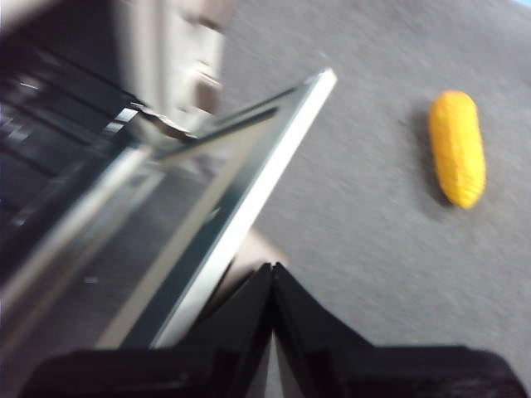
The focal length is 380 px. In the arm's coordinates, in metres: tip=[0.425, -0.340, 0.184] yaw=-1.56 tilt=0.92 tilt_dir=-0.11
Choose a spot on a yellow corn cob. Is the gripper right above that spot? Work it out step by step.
Yellow corn cob: at (458, 147)
Going straight down, the gripper lands at: (238, 366)
Gap right in the picture ≈ 0.198 m
Gap up in the picture ≈ 0.189 m
Picture right, in the arm's axes = (cos(yaw), sin(yaw)) = (cos(-1.56), sin(-1.56)) = (0.011, -1.000)
Picture up, in the arm's axes = (-sin(yaw), cos(yaw)) = (1.000, 0.011)
Move = gap right · picture right + gap up · picture up = 0.198 · (0.011, -1.000) + 0.189 · (1.000, 0.011) = (0.191, -0.196) m
New position = tip + move = (0.425, -0.340) + (0.191, -0.196) = (0.616, -0.536) m
Length of the move = √(0.191² + (-0.196)²) = 0.274 m
Lined up (within 0.02 m)? 0.274 ≥ 0.02, so no
